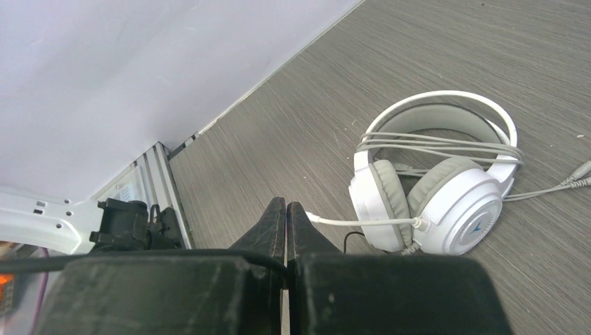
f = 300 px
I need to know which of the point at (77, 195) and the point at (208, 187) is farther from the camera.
the point at (77, 195)
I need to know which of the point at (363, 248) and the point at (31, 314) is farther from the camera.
the point at (31, 314)
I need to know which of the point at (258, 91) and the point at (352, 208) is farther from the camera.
the point at (258, 91)
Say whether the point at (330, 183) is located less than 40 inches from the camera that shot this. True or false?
true
